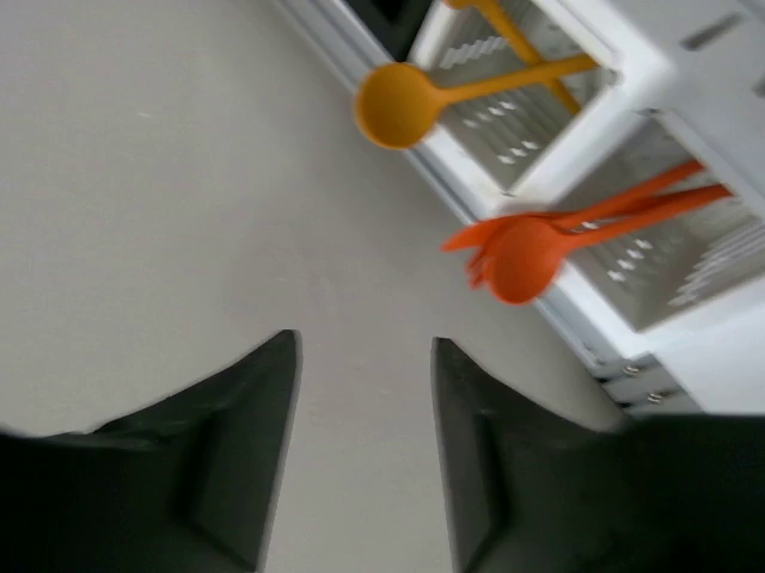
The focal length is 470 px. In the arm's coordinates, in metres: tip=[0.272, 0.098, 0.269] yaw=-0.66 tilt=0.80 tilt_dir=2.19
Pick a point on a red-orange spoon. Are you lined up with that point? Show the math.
Red-orange spoon: at (526, 257)
Where the gripper would land if lowered straight down: (562, 205)
Offset right in the image ≈ -0.003 m
Offset up in the image ≈ -0.021 m
Image right, in the arm's axes = (cos(yaw), sin(yaw)) = (cos(-0.66), sin(-0.66)) = (0.790, -0.613)
Image up, in the arm's axes = (-sin(yaw), cos(yaw)) = (0.613, 0.790)
Move = offset right · image right + offset up · image up = -0.003 · (0.790, -0.613) + (-0.021) · (0.613, 0.790) = (-0.015, -0.015) m
New position = tip + move = (0.272, 0.098) + (-0.015, -0.015) = (0.257, 0.083) m
Distance to move = √((-0.015)² + (-0.015)²) = 0.021 m
Lined up (within 0.02 m)? 0.021 ≥ 0.02, so no
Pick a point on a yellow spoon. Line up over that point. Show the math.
Yellow spoon: at (395, 105)
Where the gripper would land if lowered straight down: (562, 205)
Offset right in the image ≈ -0.085 m
Offset up in the image ≈ 0.033 m
Image right, in the arm's axes = (cos(yaw), sin(yaw)) = (cos(-0.66), sin(-0.66)) = (0.790, -0.613)
Image up, in the arm's axes = (-sin(yaw), cos(yaw)) = (0.613, 0.790)
Move = offset right · image right + offset up · image up = -0.085 · (0.790, -0.613) + 0.033 · (0.613, 0.790) = (-0.047, 0.078) m
New position = tip + move = (0.272, 0.098) + (-0.047, 0.078) = (0.225, 0.176) m
Distance to move = √((-0.047)² + 0.078²) = 0.091 m
Already lined up (within 0.02 m)? 0.091 ≥ 0.02, so no
